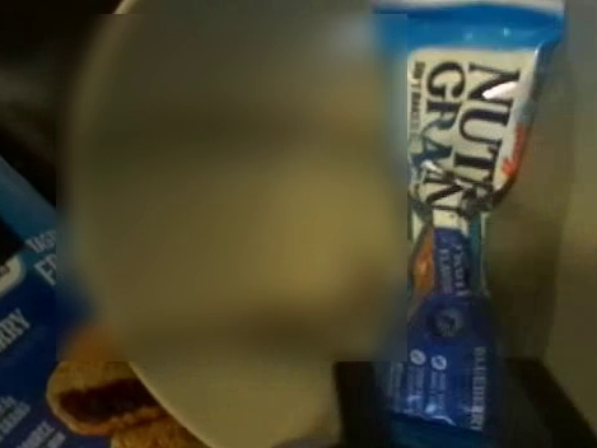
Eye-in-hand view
Operator: In this photo, does the bar at 466,141 lie less than 0.13 meters from the point the shot was taken from? Return a boolean.
Robot: False
Operator: How far does the spot at 173,110 lie from the point of view of this shot?
Robot: About 0.250 meters
Operator: Does the spot at 182,154 appear closer to the camera than the spot at 581,1 in this picture? Return a boolean.
Robot: False
Operator: How far away does the spot at 130,63 sit from the point where this was shot?
Robot: About 0.236 meters
Operator: How much distance separates the camera from the spot at 245,294?
Robot: About 0.274 meters
Operator: Let me know the depth of the spot at 223,420.
Robot: About 0.254 meters
